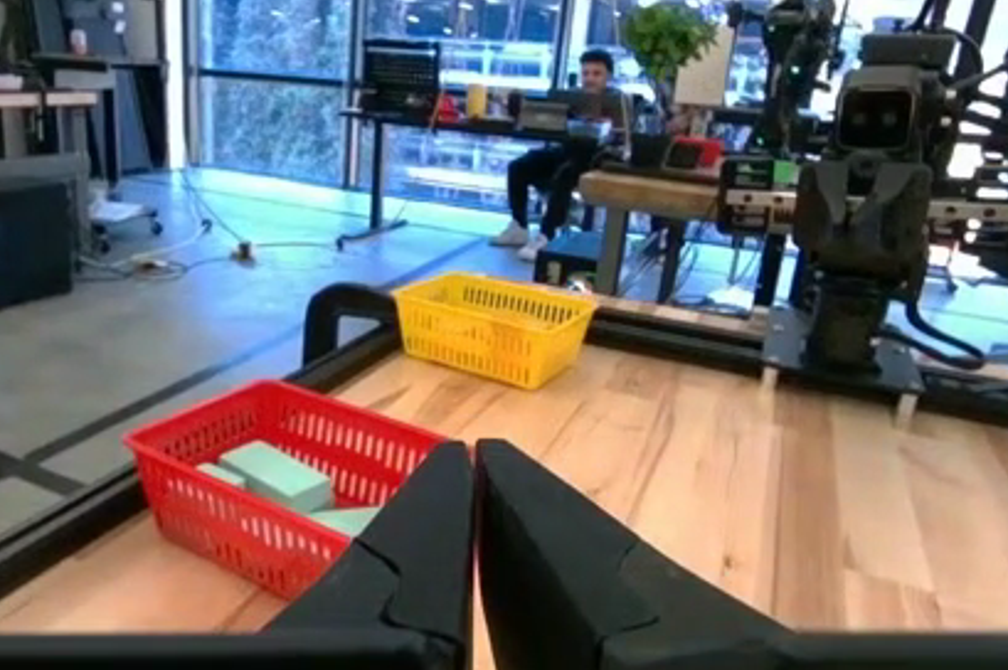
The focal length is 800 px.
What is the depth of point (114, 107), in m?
4.475
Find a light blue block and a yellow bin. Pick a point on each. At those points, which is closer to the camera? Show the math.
Light blue block: at (287, 481), depth ≈ 42.6 cm
Yellow bin: at (501, 328), depth ≈ 64.7 cm
Compare the depths: 42.6 < 64.7
Answer: light blue block
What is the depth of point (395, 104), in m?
4.290
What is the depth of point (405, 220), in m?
4.773
